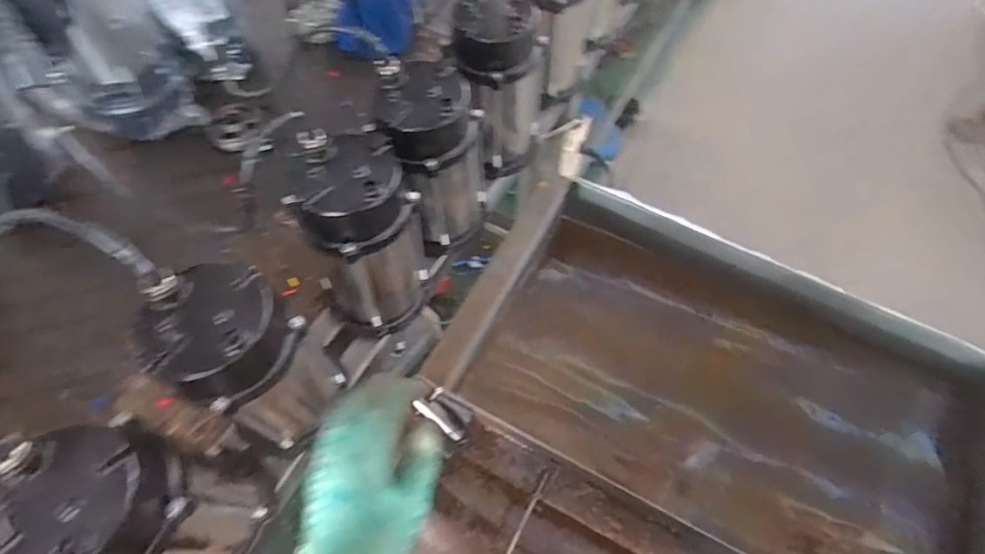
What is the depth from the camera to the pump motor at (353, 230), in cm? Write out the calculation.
Opposite edges: (305, 131), (399, 326)
Physical span across the view ≈ 26.8 cm
Apparent span = √((399 - 305)² + (326 - 131)²) = 216 px
Focal length ≈ 510 px
Depth = focal length × physical span / apparent span = 510 × 26.8 / 216 = 63.3 cm
